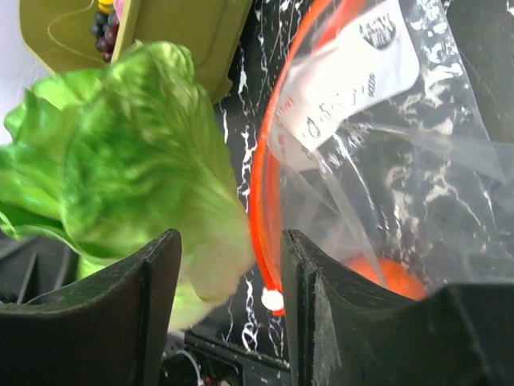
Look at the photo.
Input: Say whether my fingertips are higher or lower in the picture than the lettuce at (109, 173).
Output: In the picture, the fingertips appear lower than the lettuce at (109, 173).
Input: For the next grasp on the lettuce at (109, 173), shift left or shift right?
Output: I'd say left.
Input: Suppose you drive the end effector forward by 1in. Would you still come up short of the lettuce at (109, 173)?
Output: no
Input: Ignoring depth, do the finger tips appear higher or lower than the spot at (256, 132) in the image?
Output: The finger tips are lower in the image.
